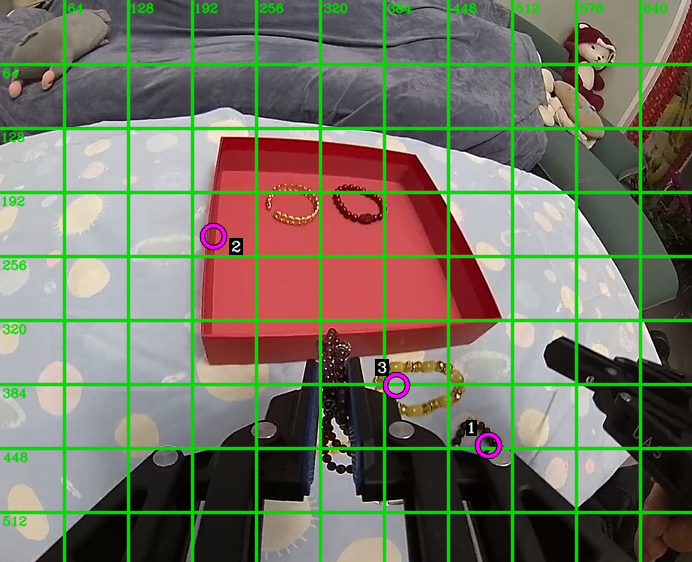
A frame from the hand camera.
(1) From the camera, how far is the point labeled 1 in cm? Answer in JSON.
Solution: {"value_cm": 24.0}
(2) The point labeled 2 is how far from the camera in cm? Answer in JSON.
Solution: {"value_cm": 26.7}
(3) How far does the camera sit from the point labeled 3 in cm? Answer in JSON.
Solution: {"value_cm": 25.5}
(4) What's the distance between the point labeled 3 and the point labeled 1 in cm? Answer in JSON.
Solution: {"value_cm": 10.5}
